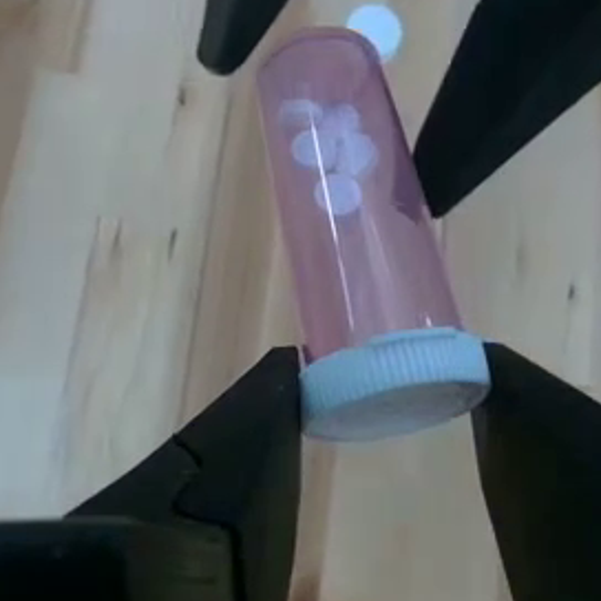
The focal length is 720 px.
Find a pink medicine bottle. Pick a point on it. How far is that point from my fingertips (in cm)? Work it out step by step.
Where the fingertips would meet: at (383, 381), depth: about 11.0 cm
Pink medicine bottle: at (354, 184), depth: about 10.6 cm
Ahead = object depth - fingertip depth = 10.6 - 11.0 = -0.4 cm
Right of the fingertips: about -0.4 cm
Down from the fingertips: about -3.0 cm
Straight-line distance = sqrt(ahead^2 + right^2 + down^2) = sqrt((-0.4)^2 + (-0.4)^2 + (-3.0)^2) = 3.1 cm
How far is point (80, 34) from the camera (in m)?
0.370
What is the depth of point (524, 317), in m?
0.386
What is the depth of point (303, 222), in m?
0.106
